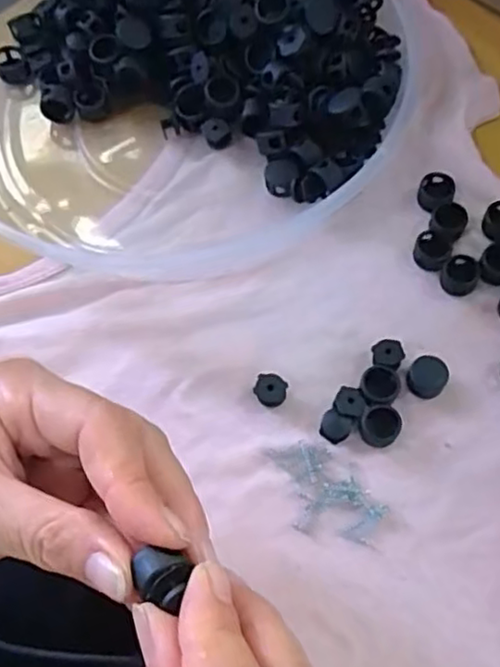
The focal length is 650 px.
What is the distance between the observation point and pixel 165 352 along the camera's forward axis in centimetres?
30.1

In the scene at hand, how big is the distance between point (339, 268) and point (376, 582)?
14.7cm

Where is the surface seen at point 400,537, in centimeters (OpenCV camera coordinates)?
(6.2, 8.5, 25.8)

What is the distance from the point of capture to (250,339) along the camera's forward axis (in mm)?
302

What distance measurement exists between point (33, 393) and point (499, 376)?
19.5cm

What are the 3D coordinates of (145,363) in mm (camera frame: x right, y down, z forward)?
(-47, 15, 300)

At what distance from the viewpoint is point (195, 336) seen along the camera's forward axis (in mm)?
304

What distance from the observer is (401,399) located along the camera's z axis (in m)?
0.28

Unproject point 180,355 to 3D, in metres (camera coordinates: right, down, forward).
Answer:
(-0.032, 0.011, 0.301)

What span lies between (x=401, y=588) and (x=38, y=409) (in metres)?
0.15

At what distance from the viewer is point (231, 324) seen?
1.003 ft

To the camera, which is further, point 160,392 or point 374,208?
point 374,208

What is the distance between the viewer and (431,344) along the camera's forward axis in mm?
294

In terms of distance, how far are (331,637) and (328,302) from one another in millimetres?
149

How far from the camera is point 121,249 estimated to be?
1.066 ft

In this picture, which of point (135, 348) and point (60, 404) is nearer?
point (60, 404)

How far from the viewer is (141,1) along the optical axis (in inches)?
13.53

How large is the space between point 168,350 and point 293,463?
7.8 centimetres

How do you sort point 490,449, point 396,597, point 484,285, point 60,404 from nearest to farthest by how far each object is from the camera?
1. point 60,404
2. point 396,597
3. point 490,449
4. point 484,285

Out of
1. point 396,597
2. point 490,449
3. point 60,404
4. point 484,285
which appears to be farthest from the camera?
point 484,285

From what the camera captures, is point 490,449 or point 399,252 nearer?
point 490,449

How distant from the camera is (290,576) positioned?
9.99 inches

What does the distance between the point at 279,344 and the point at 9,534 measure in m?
0.15
